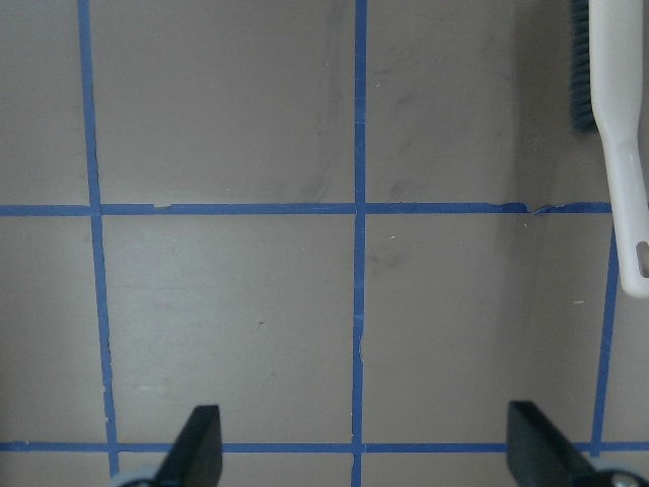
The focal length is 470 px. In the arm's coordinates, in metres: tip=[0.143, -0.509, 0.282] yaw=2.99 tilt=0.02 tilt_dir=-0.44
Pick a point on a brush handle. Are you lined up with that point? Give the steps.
Brush handle: pixel (614, 19)
Spot straight below the gripper: (345, 278)
Error right in the picture ≈ 0.205 m
Error up in the picture ≈ 0.206 m
Picture right, in the arm's axes = (cos(yaw), sin(yaw)) = (cos(2.99), sin(2.99)) = (-0.989, 0.151)
Picture up, in the arm's axes = (-sin(yaw), cos(yaw)) = (-0.151, -0.989)
Move = error right × picture right + error up × picture up = 0.205 × (-0.989, 0.151) + 0.206 × (-0.151, -0.989) = (-0.234, -0.173) m
New position = tip + move = (0.143, -0.509) + (-0.234, -0.173) = (-0.091, -0.682) m
Distance to move = √((-0.234)² + (-0.173)²) = 0.291 m
Lined up (within 0.02 m)? 0.291 ≥ 0.02, so no
